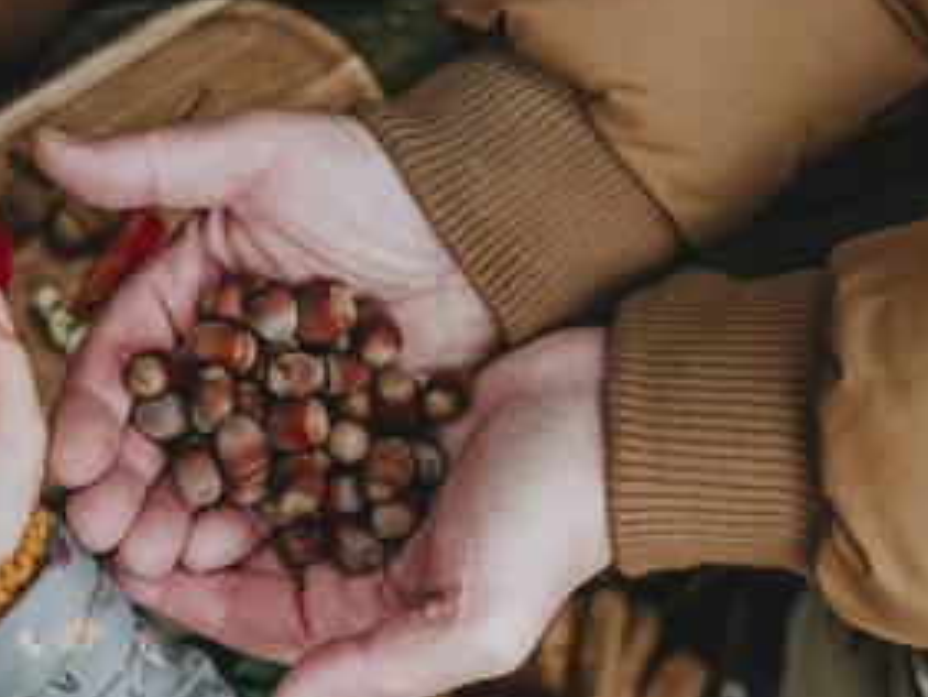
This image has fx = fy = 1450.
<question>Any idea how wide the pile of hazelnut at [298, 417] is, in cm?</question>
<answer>Approximately 9 centimeters</answer>
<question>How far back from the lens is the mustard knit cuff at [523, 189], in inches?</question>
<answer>Approximately 17 inches</answer>
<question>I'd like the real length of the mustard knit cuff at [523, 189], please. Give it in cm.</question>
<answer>Approximately 9 centimeters</answer>
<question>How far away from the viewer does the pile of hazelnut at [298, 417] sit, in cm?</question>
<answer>Approximately 43 centimeters</answer>
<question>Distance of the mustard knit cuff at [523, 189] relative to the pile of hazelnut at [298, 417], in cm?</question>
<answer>Approximately 9 centimeters</answer>
